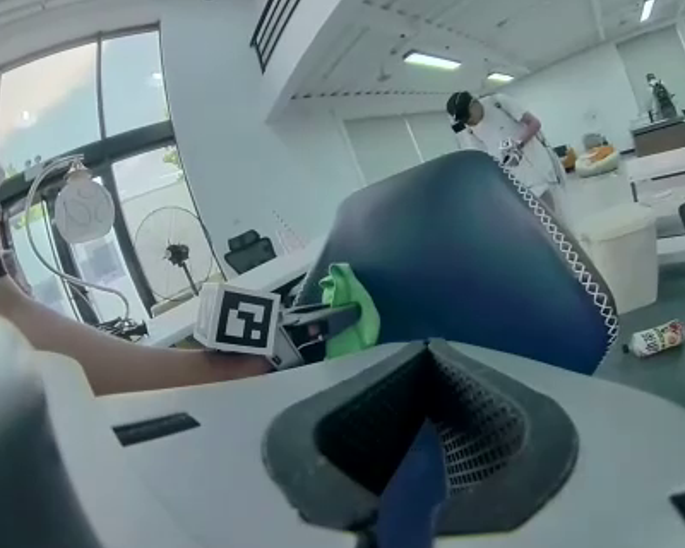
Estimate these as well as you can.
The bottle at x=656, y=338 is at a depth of 0.45 m.
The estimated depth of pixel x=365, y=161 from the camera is 4.10 m.
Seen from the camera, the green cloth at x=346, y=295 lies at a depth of 0.38 m.
